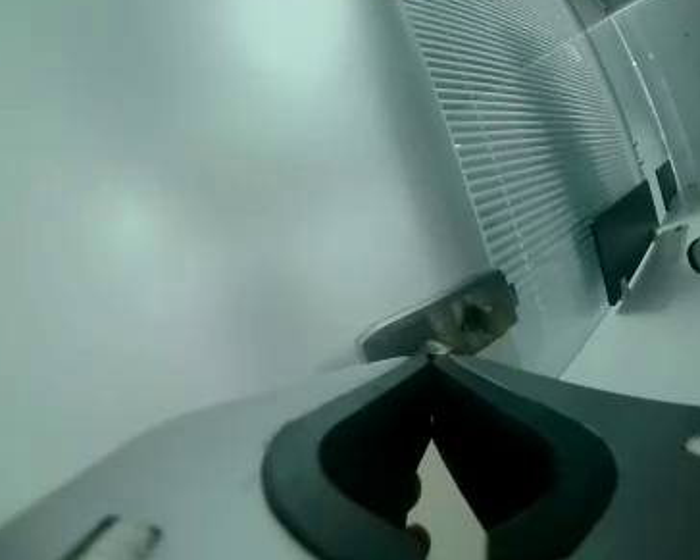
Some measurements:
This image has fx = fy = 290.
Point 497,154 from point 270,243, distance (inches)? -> 16.7 inches
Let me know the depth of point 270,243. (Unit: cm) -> 31.3 centimeters
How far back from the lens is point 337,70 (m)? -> 0.337 meters
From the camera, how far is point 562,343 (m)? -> 0.498 meters
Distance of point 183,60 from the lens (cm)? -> 26.9 centimeters
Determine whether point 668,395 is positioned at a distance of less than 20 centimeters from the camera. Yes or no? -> no
